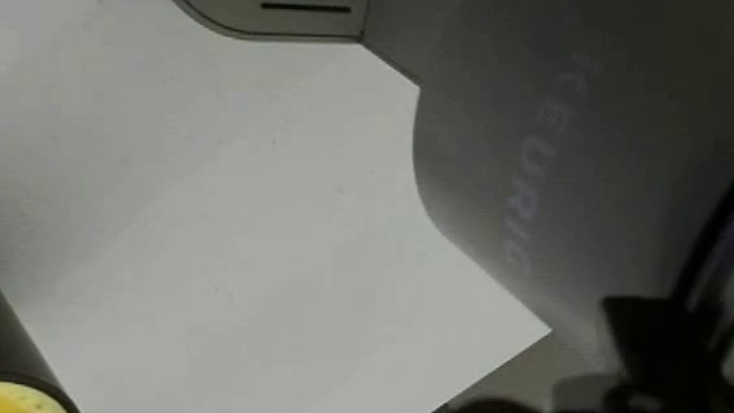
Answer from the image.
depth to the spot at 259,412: 56.0 cm
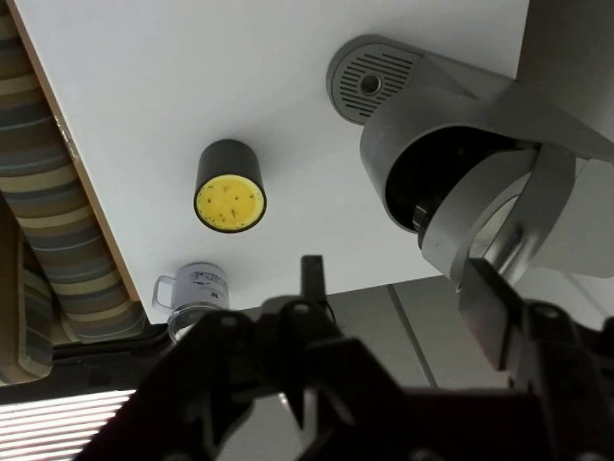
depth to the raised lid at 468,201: 31.2 cm
